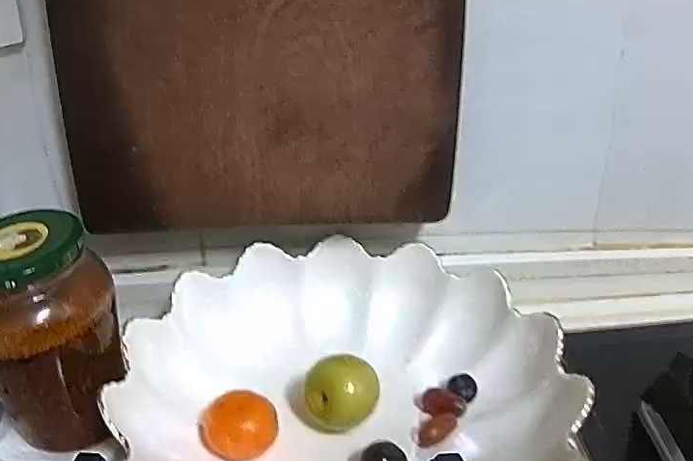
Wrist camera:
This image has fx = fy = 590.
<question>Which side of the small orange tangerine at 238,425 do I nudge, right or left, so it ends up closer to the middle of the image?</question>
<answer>left</answer>
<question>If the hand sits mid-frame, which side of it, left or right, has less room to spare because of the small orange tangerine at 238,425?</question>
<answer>left</answer>
